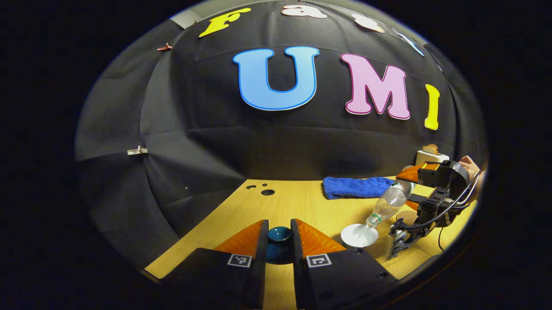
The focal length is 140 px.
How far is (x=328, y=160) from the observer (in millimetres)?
556

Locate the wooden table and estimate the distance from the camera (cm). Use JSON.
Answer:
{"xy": [302, 202], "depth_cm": 45.8}

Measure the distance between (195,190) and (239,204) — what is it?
0.285 meters

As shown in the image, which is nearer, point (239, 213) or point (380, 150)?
point (239, 213)

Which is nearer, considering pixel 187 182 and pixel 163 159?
pixel 163 159

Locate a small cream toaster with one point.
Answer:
[431, 156]

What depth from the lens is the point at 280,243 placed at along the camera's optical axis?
107 mm

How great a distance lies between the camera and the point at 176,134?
49.4 centimetres

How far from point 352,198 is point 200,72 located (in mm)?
866

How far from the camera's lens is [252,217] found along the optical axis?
0.369m

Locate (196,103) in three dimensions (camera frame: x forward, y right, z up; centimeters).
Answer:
(49.3, -35.2, 27.1)

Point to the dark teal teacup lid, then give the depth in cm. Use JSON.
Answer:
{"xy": [279, 237], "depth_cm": 11.4}

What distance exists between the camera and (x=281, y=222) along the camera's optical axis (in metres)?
0.345

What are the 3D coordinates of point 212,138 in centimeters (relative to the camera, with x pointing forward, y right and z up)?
(56.0, -28.2, 9.9)

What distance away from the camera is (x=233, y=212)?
1.287ft

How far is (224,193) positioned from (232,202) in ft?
0.722

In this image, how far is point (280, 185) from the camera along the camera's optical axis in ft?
2.039

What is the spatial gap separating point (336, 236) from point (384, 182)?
14.91 inches

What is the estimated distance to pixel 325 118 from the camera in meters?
0.481

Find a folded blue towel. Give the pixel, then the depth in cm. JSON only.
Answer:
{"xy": [355, 187], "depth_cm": 47.7}
